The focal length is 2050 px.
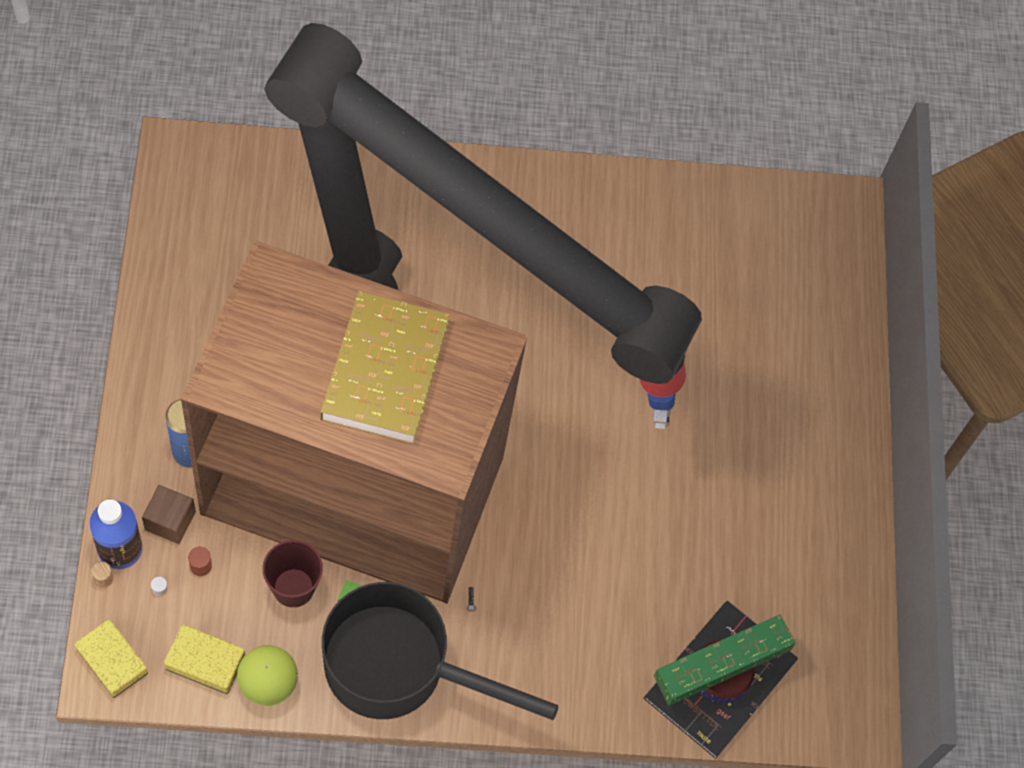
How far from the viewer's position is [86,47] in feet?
13.359

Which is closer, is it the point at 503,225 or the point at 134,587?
the point at 503,225

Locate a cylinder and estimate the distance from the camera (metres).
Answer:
(102, 574), 2.839 metres

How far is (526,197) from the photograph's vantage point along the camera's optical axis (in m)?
3.181

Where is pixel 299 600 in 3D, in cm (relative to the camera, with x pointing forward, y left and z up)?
(282.9, 29.4, -29.9)

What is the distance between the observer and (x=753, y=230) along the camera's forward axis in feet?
10.463

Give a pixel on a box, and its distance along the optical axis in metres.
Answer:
(724, 659), 2.810 metres

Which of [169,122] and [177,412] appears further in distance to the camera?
[169,122]

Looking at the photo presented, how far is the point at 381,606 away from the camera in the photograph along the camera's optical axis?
288.3 centimetres

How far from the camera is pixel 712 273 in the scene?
3152mm

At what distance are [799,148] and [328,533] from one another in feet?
5.270

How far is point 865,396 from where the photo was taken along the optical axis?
3085 mm

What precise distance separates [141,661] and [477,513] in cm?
50.3

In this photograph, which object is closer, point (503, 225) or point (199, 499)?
point (503, 225)

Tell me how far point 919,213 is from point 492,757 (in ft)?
4.018

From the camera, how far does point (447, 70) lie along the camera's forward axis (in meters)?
4.116

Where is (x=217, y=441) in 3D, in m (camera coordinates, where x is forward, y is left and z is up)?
(2.750, 0.395, -0.077)

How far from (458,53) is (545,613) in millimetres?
1590

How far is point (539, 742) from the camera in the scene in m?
2.825
